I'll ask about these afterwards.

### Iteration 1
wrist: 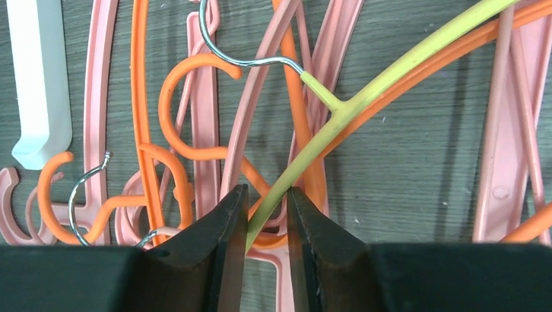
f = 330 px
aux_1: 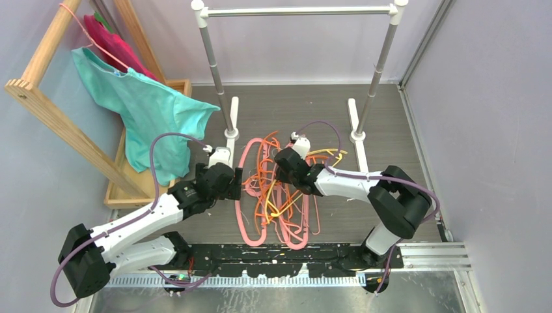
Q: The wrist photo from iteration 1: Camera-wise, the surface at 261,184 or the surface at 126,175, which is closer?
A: The surface at 261,184

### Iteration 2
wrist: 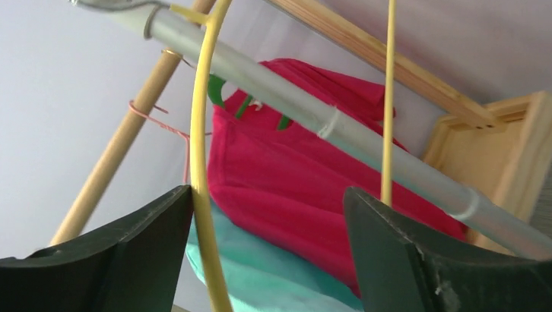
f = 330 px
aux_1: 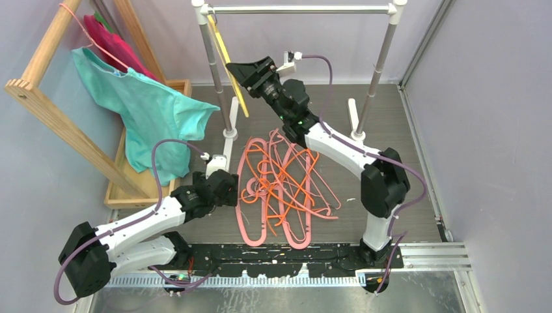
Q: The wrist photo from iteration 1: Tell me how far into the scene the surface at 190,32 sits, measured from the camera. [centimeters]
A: Roughly 19.4 centimetres
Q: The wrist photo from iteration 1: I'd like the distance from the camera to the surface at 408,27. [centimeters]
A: Roughly 15.8 centimetres

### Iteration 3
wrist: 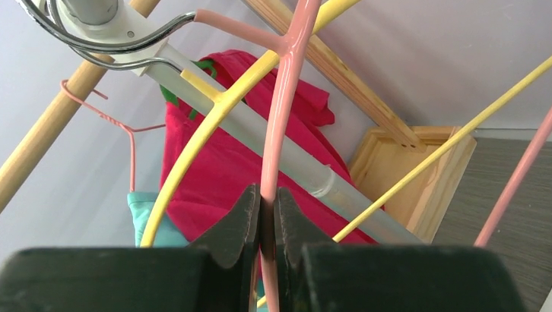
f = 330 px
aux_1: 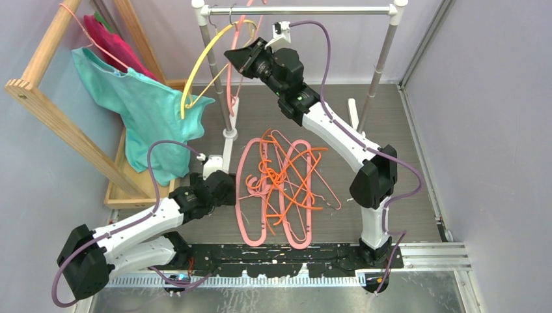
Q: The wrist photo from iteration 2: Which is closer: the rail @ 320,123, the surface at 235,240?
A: The rail @ 320,123
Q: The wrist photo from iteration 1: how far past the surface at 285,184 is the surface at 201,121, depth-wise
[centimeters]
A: Roughly 7.0 centimetres
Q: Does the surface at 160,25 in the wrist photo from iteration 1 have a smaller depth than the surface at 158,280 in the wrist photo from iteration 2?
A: No
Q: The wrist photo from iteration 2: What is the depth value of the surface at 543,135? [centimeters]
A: Roughly 47.8 centimetres
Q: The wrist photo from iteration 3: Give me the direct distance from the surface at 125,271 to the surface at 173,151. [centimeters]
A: Roughly 35.2 centimetres
